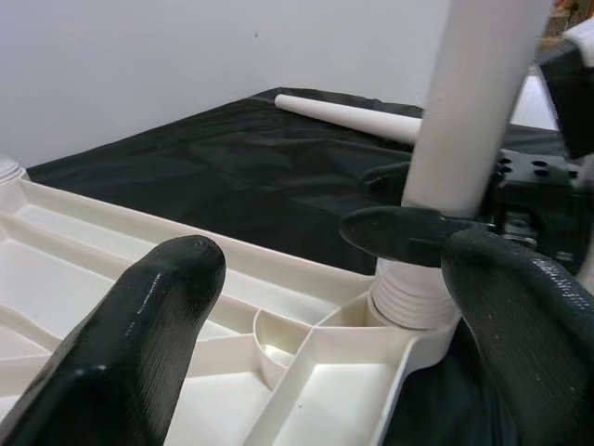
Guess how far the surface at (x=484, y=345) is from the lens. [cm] Approximately 8.4 cm.
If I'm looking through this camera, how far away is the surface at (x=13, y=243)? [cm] The surface at (x=13, y=243) sits about 34.0 cm away.
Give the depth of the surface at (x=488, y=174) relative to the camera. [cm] Roughly 16.2 cm from the viewpoint.
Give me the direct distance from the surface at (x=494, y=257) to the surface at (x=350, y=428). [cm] Looks like 13.8 cm.
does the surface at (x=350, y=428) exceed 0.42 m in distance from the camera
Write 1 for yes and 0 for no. 0
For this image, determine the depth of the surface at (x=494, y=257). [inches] The camera is 3.1 in from the surface at (x=494, y=257).
